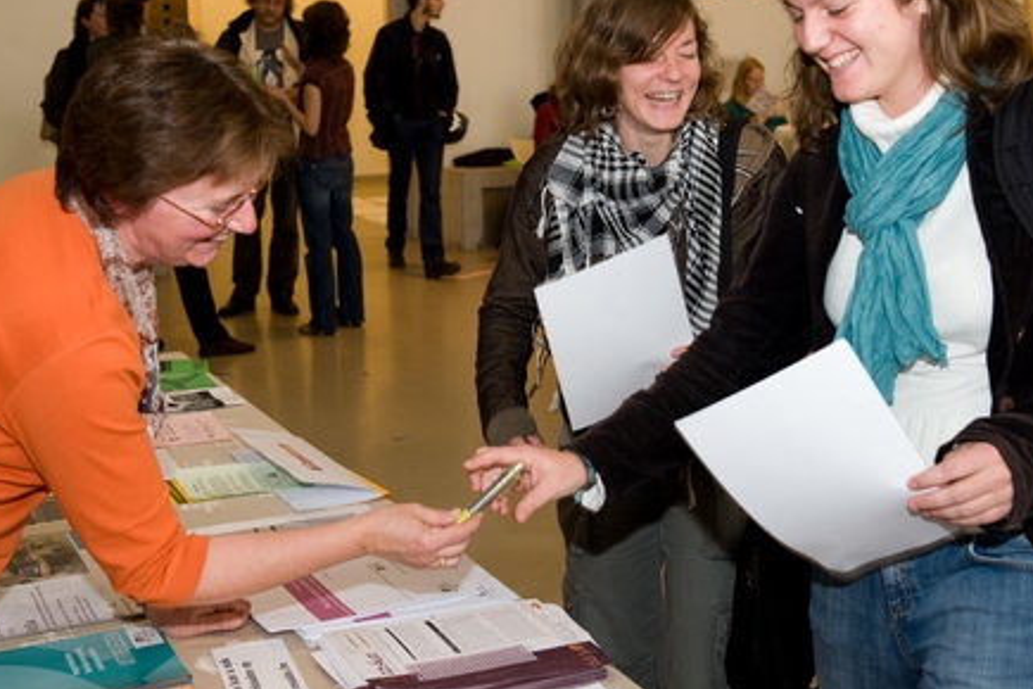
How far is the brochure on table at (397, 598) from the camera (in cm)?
191.8
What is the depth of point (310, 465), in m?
2.44
